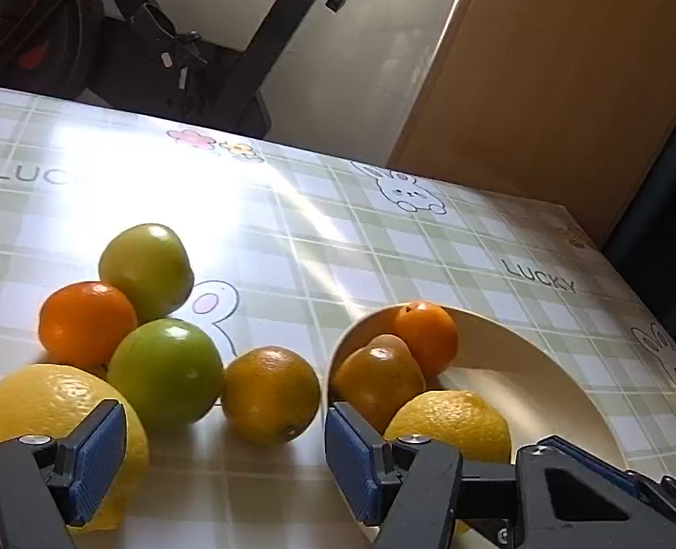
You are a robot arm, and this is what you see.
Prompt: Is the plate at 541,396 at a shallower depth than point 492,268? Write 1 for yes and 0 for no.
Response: 1

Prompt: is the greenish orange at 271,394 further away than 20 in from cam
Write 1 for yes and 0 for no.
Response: 0

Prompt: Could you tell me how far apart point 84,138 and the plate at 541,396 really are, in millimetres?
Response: I'd say 363 mm.

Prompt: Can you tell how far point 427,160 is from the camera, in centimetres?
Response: Roughly 72.2 cm from the viewpoint.

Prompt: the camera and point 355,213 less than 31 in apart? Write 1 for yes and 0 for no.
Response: 1

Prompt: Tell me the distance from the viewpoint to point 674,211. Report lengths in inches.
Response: That's 25.1 in.

